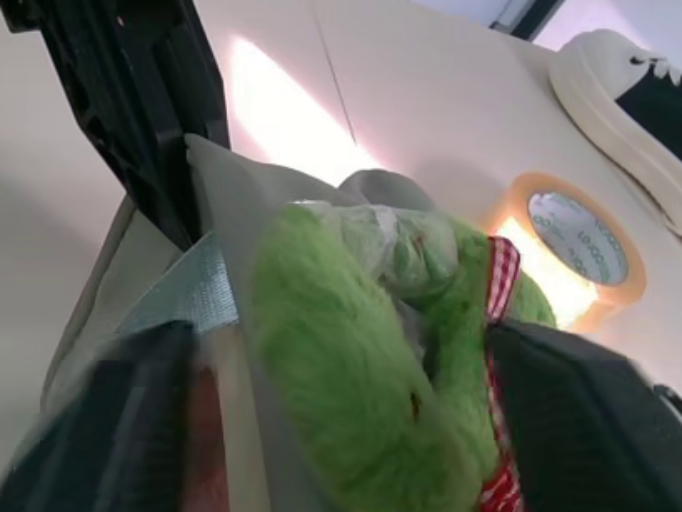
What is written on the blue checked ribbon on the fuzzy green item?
The checked ribbon is red and white, not blue, and no writing is visible on it.
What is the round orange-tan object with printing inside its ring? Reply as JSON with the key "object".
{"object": "roll of tape"}
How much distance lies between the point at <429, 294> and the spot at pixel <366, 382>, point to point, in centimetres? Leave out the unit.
3.4
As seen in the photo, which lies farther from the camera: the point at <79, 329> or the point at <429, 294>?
point at <79, 329>
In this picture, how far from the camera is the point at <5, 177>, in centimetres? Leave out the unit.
28.1
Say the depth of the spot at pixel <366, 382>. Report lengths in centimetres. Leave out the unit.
8.3
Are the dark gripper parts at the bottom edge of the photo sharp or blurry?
Blurry
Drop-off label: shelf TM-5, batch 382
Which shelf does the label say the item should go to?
TM-5
